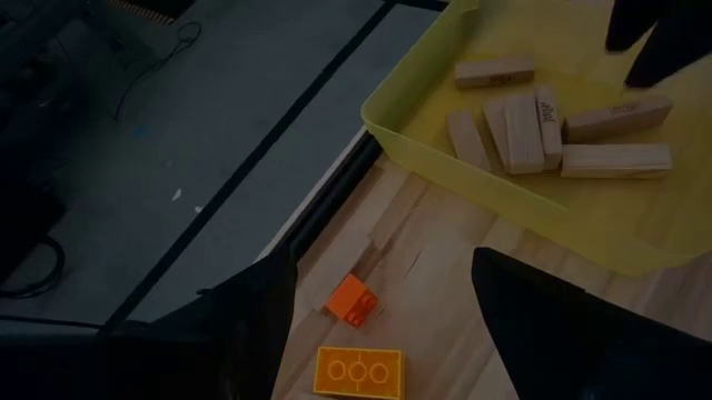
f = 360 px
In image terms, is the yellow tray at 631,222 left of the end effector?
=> No.
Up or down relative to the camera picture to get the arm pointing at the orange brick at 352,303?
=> Down.
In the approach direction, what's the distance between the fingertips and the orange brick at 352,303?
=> About 136 millimetres.
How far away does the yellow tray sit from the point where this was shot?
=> About 271 millimetres.
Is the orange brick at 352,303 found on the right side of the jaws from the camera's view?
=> No.
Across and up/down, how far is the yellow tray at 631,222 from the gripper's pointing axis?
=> Right 197 millimetres and down 52 millimetres.
